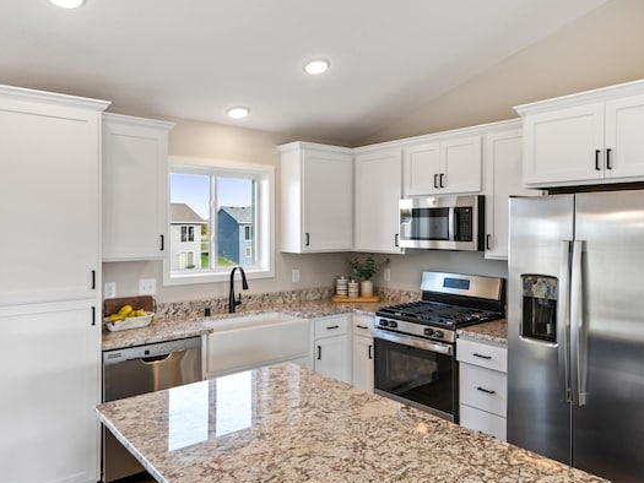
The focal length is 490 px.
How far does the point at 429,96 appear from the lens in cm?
402

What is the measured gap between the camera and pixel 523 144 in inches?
117

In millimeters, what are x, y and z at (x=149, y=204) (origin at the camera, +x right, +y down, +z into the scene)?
(-1119, -243, 3215)

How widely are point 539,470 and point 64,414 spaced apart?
2.53m

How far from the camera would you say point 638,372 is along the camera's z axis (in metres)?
2.16

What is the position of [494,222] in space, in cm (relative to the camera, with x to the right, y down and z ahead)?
(120, -13, 335)

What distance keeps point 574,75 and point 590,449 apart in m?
2.33

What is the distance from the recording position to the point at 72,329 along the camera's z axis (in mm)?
2792

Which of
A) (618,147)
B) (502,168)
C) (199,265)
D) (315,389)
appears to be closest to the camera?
(315,389)

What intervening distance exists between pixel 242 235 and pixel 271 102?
1.18 m

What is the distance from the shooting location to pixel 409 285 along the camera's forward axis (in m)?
4.31

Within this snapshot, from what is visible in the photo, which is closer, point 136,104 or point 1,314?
point 1,314

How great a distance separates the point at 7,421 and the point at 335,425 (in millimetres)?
2009

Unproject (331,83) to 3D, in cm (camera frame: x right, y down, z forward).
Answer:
(7, -114, 354)

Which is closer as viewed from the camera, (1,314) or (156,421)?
(156,421)

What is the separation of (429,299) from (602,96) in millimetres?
2056

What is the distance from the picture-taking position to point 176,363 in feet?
10.2

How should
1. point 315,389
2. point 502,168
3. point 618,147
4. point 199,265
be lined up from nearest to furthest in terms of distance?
point 315,389 → point 618,147 → point 502,168 → point 199,265

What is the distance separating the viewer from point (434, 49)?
10.8 ft

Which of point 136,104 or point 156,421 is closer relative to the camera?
point 156,421

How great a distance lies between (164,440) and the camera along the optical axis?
1490mm

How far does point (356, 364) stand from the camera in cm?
396

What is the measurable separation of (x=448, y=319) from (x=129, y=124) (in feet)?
7.94
